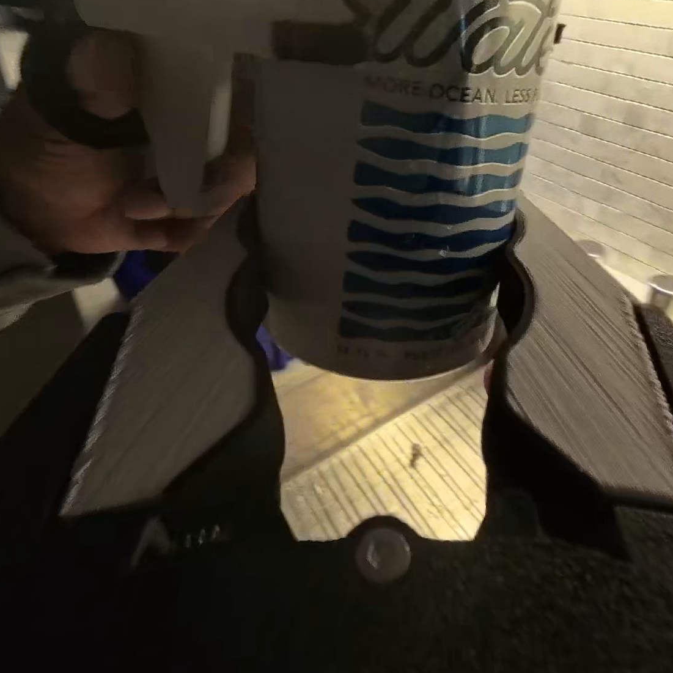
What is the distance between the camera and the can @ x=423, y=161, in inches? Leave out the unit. 3
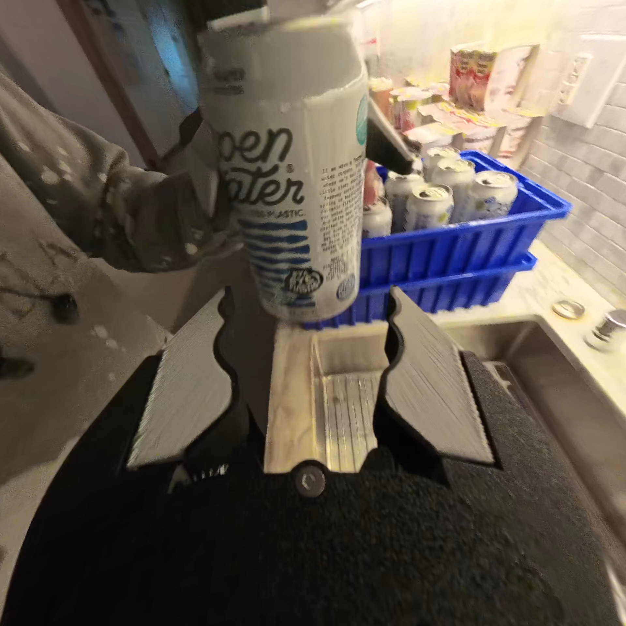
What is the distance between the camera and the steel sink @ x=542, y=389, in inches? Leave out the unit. 20
